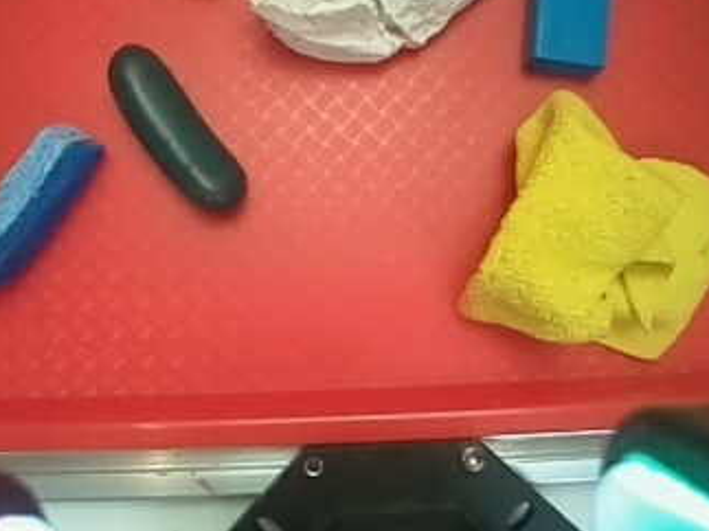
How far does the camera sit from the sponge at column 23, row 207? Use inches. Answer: 10.2 inches
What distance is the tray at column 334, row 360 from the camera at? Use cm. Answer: 28.6 centimetres
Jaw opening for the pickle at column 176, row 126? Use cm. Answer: 2.4 centimetres
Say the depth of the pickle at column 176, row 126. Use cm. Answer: 27.3 centimetres
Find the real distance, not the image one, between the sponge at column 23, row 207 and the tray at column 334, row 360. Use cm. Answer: 13.0 centimetres
